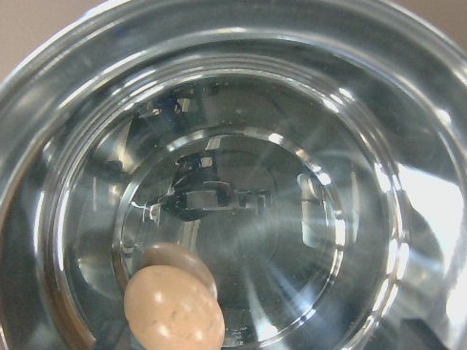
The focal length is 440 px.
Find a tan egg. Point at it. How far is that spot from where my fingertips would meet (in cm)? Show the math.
Where the fingertips would meet: at (261, 329), depth ≈ 16.0 cm
Tan egg: at (174, 317), depth ≈ 23.7 cm
Ahead = object depth − fingertip depth = 23.7 − 16.0 = 7.7 cm
Right of the fingertips ≈ -4.1 cm
Down from the fingertips ≈ 2.1 cm
Straight-line distance = √(ahead² + right² + down²) = √(7.7² + (-4.1)² + 2.1²) = 9.0 cm
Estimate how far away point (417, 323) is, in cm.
13.8
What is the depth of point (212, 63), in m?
0.212
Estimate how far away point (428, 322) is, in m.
0.222
